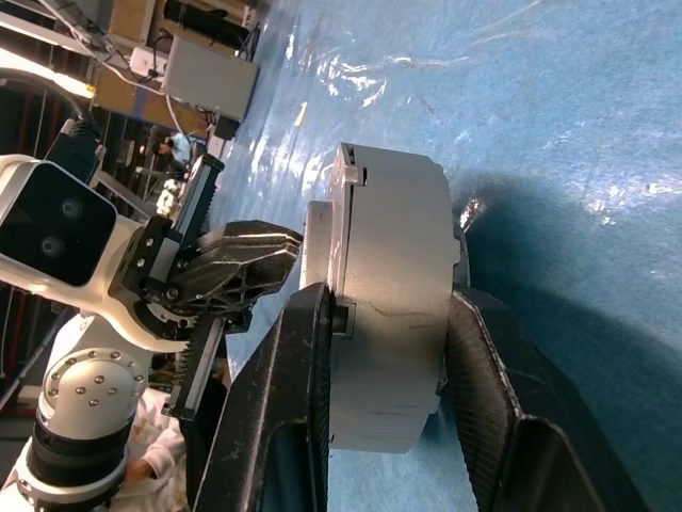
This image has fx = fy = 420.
Q: Compare the depth of the surface at (407, 116) and the surface at (438, 317). Which is farther?
A: The surface at (407, 116) is deeper.
Q: Can you tell if the surface at (637, 187) is closer to the camera than the surface at (504, 29)? (Y/N)
A: Y
Q: What's the z-distance of the surface at (400, 253) from the camera?
A: Around 0.088 m.
Q: How far away from the viewer does the surface at (599, 153) sit?
A: The surface at (599, 153) sits about 0.094 m away.
Q: Quick one: depth of the surface at (59, 298)?
A: 0.176 m.
Q: What distance is there between the surface at (400, 253) and the surface at (407, 116)?
A: About 0.118 m, straight-line.
